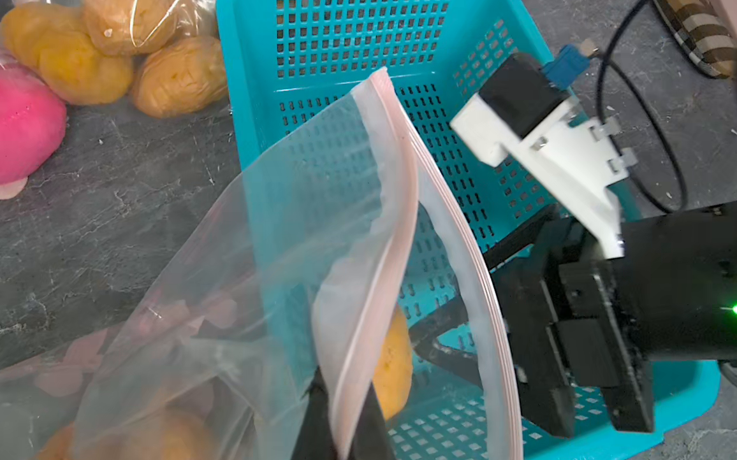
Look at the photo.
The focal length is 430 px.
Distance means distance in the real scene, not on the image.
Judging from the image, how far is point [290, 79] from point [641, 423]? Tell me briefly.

It comes to 33.8 centimetres.

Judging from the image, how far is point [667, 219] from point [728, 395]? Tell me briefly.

It comes to 30.2 centimetres.

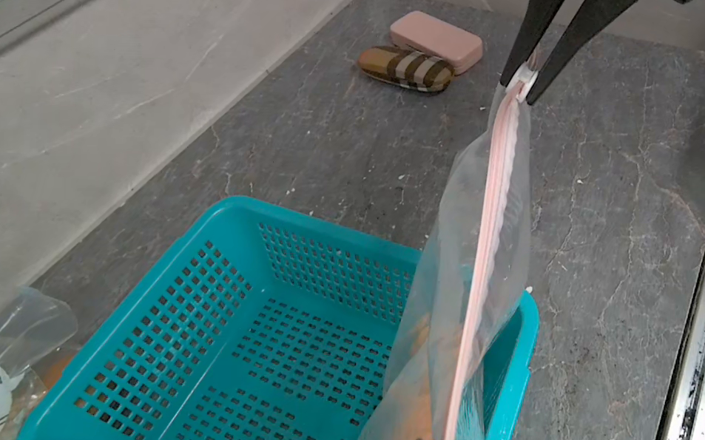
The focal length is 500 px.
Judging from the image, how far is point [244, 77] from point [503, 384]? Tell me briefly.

It comes to 68.3 centimetres.

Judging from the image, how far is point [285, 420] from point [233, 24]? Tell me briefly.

It comes to 59.5 centimetres.

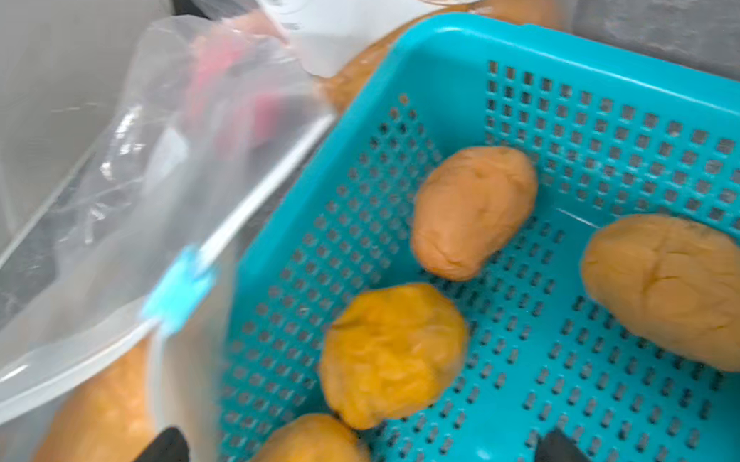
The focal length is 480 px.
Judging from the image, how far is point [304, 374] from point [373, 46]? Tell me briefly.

It comes to 18.7 centimetres.

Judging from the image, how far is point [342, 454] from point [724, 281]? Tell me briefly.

It comes to 19.9 centimetres.

